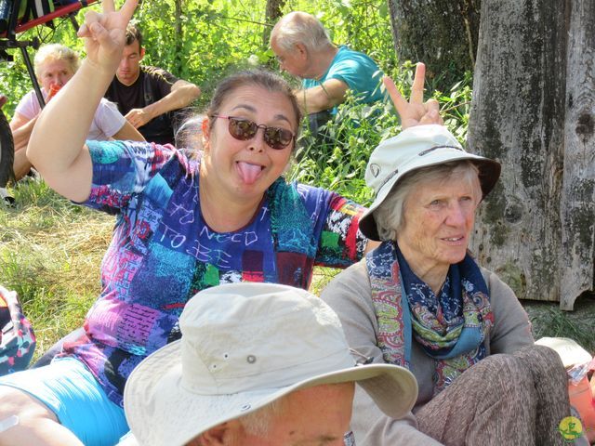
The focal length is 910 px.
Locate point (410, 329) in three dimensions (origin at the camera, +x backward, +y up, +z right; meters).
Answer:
(-2.73, -0.32, 0.34)

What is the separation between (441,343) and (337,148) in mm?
2846

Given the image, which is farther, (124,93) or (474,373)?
(124,93)

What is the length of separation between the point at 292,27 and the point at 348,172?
4.71 ft

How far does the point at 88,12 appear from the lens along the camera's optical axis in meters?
2.79

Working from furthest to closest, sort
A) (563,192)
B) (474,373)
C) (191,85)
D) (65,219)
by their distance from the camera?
(191,85), (65,219), (563,192), (474,373)

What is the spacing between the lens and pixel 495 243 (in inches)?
159

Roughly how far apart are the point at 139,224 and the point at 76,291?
2266 millimetres

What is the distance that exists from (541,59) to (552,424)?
187 centimetres

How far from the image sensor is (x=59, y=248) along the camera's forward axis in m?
5.71

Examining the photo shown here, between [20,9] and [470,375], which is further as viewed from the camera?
[20,9]

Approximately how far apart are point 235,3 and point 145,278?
665 cm

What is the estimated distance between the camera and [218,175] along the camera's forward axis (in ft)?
9.75

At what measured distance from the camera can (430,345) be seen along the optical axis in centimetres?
275

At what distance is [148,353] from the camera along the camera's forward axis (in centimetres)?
282

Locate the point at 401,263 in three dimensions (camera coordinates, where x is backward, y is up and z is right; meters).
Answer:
(-2.84, -0.13, 0.32)

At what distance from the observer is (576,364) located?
2.84 meters

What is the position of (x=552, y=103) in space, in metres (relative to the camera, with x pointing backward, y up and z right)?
(-3.88, 0.51, 1.09)

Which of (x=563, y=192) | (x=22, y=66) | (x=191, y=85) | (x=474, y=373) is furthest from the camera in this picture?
(x=22, y=66)

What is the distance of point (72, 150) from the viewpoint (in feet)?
8.91

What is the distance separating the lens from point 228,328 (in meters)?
1.52

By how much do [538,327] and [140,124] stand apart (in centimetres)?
415

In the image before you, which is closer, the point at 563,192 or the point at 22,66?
the point at 563,192
